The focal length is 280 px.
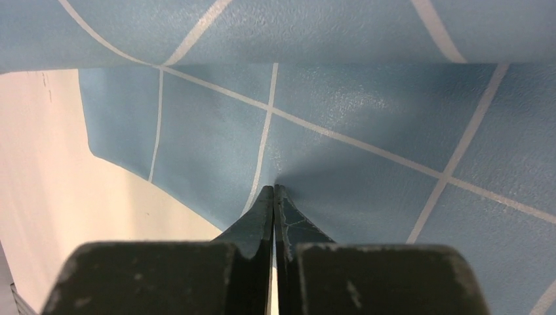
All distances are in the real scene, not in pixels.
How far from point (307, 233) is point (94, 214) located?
28.6 centimetres

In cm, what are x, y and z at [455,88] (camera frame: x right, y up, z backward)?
(6.1, 2.4, -9.5)

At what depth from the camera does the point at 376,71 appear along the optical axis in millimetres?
106

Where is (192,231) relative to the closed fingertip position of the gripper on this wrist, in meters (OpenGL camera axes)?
(-0.060, -0.037, -0.059)

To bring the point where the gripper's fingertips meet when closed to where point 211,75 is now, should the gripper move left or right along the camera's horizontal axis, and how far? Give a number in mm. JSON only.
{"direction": "left", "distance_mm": 33}

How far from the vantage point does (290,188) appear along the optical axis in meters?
0.144

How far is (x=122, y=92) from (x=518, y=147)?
0.224 meters

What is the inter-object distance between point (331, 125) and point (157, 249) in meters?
0.100

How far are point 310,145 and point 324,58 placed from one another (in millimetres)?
51

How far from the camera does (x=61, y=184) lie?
313 millimetres

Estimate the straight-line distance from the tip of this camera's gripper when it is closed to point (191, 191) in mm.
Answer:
72

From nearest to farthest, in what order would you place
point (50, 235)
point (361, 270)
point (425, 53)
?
1. point (361, 270)
2. point (425, 53)
3. point (50, 235)

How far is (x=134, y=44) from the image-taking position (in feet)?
0.313

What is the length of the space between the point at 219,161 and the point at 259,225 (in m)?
0.085

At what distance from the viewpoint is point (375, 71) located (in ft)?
0.348

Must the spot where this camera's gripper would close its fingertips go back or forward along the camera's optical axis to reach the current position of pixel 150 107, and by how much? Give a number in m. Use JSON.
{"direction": "forward", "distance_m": 0.041}

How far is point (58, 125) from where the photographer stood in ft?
0.910

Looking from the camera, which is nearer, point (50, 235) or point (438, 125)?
point (438, 125)

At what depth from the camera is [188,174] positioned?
0.189m

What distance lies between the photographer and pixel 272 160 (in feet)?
0.481

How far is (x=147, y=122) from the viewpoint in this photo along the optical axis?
196 mm

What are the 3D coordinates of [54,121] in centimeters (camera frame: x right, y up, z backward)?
(-22.1, 3.7, -28.0)

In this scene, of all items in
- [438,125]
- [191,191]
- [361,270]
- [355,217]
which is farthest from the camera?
[191,191]

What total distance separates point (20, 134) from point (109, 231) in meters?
0.184

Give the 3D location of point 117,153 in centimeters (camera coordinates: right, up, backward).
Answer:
(-13.1, 0.4, -23.2)

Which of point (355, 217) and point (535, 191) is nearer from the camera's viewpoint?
point (535, 191)

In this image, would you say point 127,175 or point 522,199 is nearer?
point 522,199
